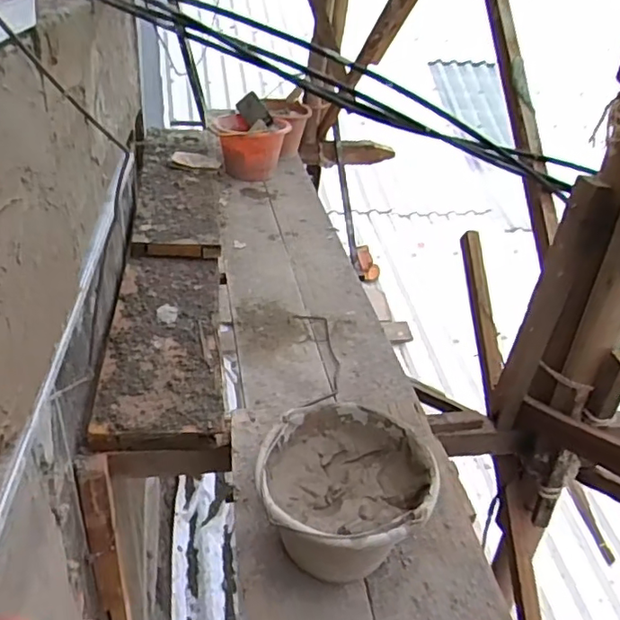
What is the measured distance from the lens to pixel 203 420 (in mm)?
1129

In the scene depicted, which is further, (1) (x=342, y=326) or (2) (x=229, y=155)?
(2) (x=229, y=155)

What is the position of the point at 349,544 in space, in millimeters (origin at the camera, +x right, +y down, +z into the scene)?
(49, 293, 733)

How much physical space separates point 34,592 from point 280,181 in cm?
164.4

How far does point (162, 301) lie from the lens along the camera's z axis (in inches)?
58.20

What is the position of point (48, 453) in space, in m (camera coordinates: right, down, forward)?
(-0.419, 0.229, 0.937)

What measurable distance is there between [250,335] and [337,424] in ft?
1.75

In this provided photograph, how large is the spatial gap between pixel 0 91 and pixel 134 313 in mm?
845

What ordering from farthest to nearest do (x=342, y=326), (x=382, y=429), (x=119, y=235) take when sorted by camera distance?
1. (x=119, y=235)
2. (x=342, y=326)
3. (x=382, y=429)

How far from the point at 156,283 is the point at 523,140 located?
3.146ft

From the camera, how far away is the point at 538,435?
1199mm

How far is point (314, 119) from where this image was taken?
253.9 cm

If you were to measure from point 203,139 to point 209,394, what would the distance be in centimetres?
142.6

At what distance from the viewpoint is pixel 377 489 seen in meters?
0.86

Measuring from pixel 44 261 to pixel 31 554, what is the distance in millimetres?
429

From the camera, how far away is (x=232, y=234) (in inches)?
72.43

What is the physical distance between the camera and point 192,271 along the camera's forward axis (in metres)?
1.62

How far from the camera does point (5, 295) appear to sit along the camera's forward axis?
1.992 feet

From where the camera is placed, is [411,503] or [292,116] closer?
[411,503]

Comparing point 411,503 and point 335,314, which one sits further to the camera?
point 335,314

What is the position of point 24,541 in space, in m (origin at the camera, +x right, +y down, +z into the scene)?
(-0.393, 0.319, 0.806)

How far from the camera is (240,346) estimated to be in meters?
1.37

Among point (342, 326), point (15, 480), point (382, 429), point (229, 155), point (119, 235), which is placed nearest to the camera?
point (15, 480)
